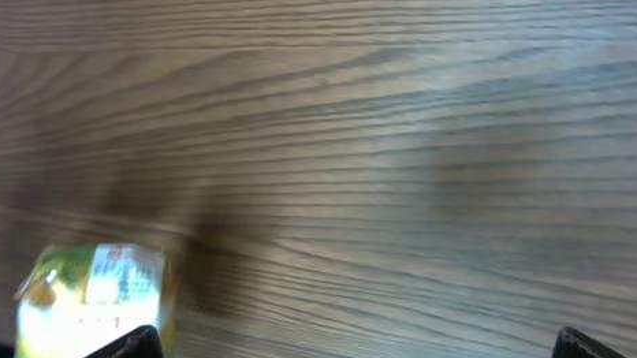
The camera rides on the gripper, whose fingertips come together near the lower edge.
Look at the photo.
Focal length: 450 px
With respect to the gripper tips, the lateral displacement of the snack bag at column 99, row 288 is 4.8 inches left.
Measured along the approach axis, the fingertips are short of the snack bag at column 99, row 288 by 3.9 inches.
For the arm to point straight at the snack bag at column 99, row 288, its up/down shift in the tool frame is 2.4 inches down.
